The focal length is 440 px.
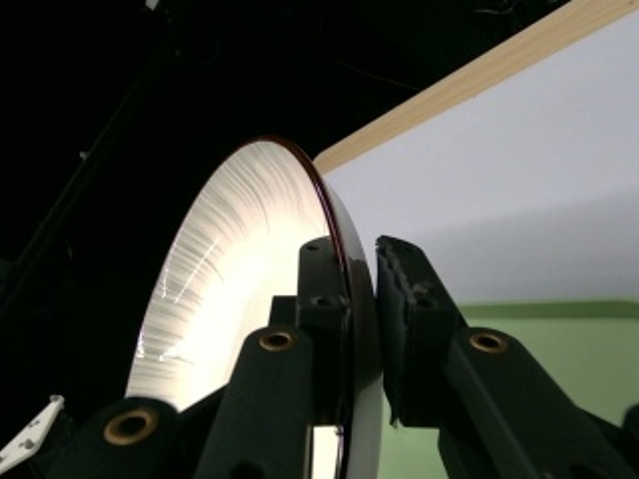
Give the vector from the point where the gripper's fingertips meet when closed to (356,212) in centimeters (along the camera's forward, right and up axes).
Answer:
(39.6, 3.6, 3.8)

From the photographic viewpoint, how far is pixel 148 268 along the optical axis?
1.13 m

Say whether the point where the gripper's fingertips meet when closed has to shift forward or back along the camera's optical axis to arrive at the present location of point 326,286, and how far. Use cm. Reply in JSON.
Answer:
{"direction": "back", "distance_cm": 3.1}

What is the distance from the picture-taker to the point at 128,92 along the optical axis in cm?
111.0

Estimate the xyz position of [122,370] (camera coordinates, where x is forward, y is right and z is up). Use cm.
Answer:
(109.1, -50.0, -33.2)

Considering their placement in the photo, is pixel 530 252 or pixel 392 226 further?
pixel 392 226

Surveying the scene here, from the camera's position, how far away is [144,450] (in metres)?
0.05

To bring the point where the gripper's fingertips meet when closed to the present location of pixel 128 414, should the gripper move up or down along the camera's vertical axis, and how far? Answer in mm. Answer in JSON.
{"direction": "down", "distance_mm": 17}

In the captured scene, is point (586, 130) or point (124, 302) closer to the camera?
point (586, 130)

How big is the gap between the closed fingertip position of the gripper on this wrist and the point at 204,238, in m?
0.11

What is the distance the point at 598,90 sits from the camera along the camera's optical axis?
299mm

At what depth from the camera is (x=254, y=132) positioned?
1.29 metres

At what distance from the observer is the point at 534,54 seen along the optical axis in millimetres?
379

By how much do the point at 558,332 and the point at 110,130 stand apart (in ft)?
3.65

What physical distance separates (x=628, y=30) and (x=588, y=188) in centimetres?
12.7

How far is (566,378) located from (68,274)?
108.6 centimetres

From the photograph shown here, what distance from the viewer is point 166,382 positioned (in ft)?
0.69

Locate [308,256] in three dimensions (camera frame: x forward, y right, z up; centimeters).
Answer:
(9.5, -0.2, -0.4)

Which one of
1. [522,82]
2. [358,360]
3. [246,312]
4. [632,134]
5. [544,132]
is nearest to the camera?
[358,360]

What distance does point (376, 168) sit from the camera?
0.52 m

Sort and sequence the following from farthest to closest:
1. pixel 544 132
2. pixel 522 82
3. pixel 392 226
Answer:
pixel 392 226 → pixel 522 82 → pixel 544 132

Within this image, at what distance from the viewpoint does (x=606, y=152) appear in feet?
0.89

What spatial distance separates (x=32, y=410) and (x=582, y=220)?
3.842 feet

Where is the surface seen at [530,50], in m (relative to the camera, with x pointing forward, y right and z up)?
(0.386, 0.187, 0.168)

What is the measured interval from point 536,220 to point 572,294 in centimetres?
6.3

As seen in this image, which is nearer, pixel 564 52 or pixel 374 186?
pixel 564 52

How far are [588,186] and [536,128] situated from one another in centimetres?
8.0
